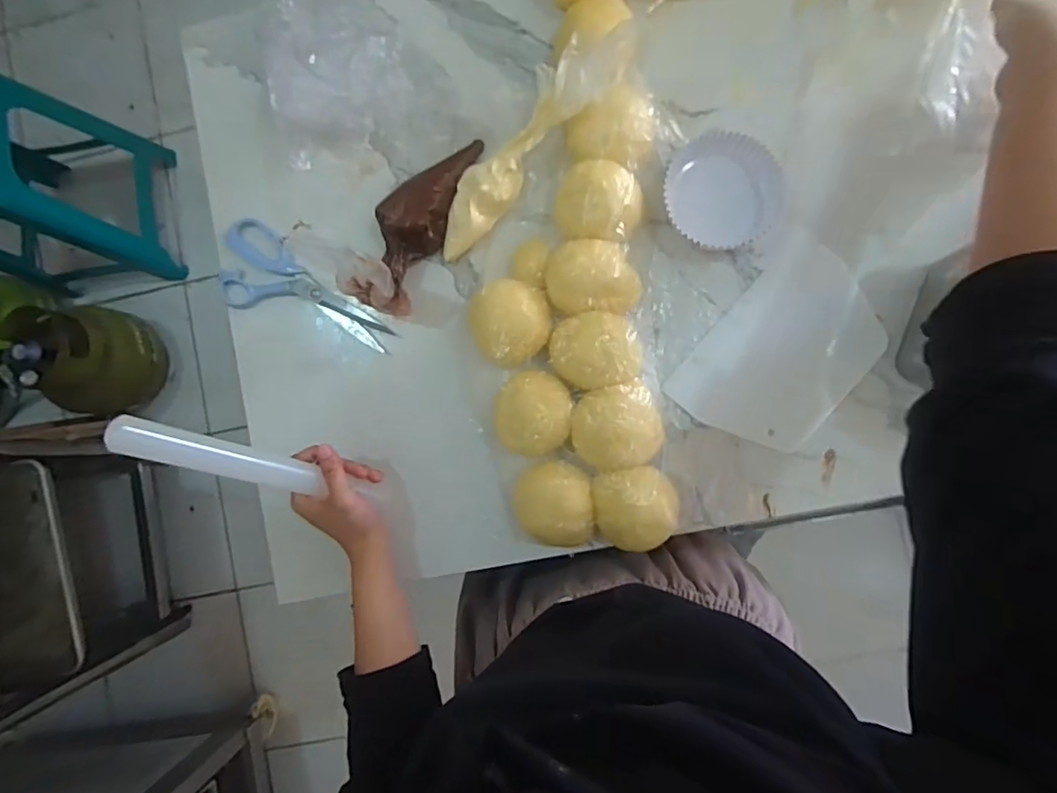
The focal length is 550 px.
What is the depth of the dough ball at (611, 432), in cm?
49.8
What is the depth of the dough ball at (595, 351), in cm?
49.8
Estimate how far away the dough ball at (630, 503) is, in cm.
50.1
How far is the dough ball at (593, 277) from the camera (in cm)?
49.7
